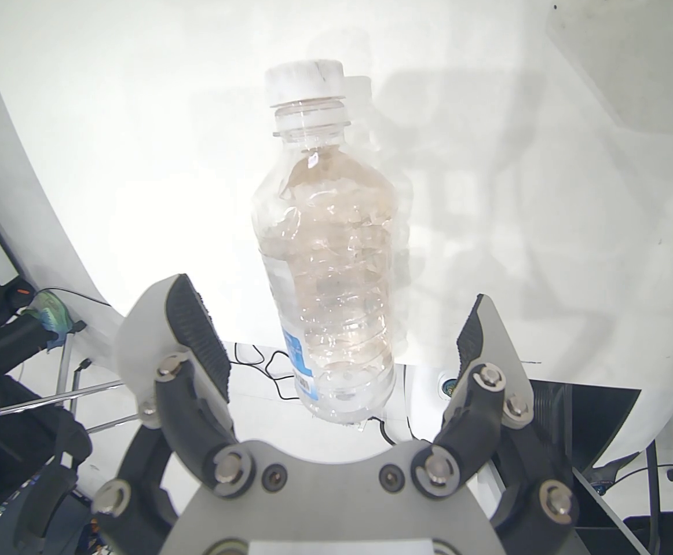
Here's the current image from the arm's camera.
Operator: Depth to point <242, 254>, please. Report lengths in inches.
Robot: 8 in.
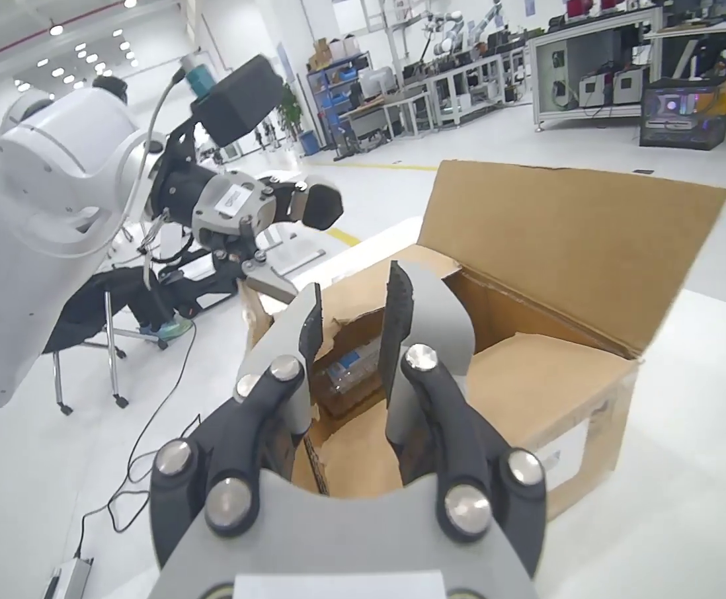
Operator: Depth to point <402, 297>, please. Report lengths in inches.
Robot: 4 in.
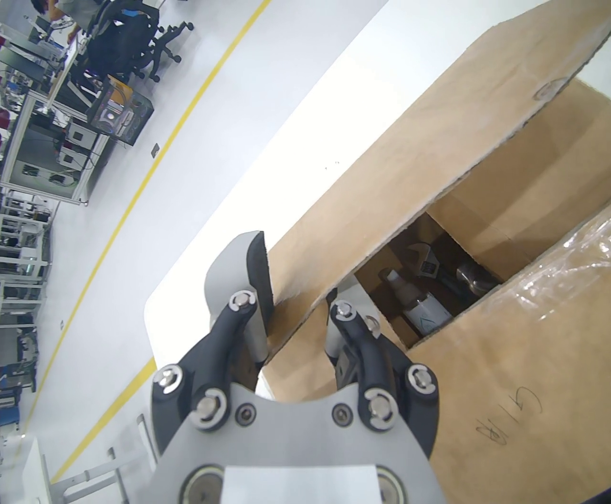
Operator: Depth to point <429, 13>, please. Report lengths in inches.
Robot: 13 in.
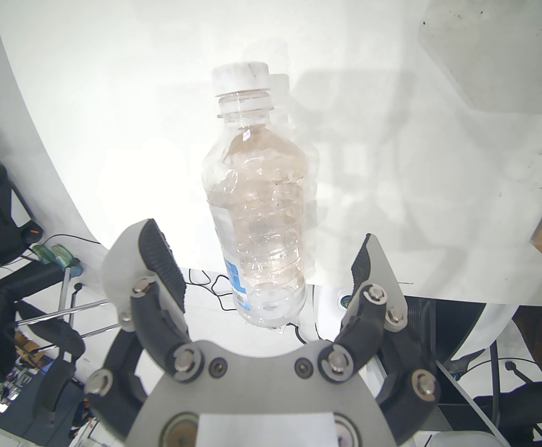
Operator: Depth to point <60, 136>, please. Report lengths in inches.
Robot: 7 in.
